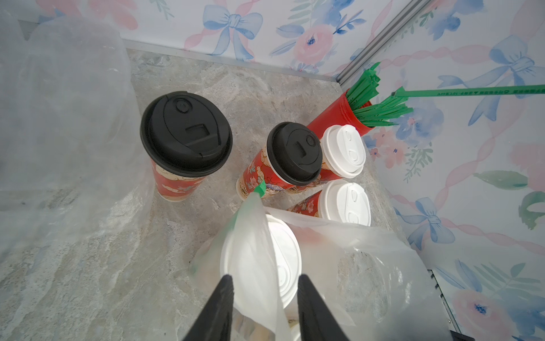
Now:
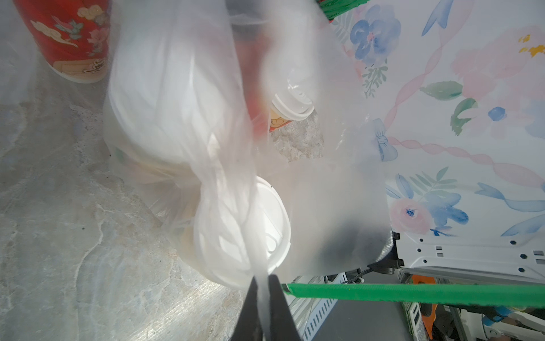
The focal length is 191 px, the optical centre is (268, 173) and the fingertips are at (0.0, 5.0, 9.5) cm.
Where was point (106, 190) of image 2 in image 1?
[184, 295]
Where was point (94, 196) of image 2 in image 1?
[175, 301]
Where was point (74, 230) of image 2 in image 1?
[158, 335]
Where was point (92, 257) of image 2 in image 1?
out of view
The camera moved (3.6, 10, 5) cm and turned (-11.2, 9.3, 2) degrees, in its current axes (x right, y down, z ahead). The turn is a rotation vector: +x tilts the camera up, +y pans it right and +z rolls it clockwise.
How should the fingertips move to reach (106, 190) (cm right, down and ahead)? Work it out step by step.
Match in image 1: (184, 295)
Lens distortion: small, but non-square pixels can throw off triangulation
Depth ≈ 24.3 cm
Right of the camera ≈ -20.6 cm
Down from the camera ≈ 2.0 cm
Offset = (right, down, depth) − fingertips = (-20.6, 2.0, 24.3) − (0.0, 5.0, 9.5) = (-20.6, -3.0, 14.8) cm
Between the fingers? no
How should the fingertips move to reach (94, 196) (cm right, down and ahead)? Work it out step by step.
Match in image 1: (175, 301)
Lens distortion: small, but non-square pixels can throw off triangulation
Depth ≈ 23.5 cm
Right of the camera ≈ -21.5 cm
Down from the camera ≈ 2.6 cm
Offset = (right, down, depth) − fingertips = (-21.5, 2.6, 23.5) − (0.0, 5.0, 9.5) = (-21.5, -2.4, 14.0) cm
Between the fingers? no
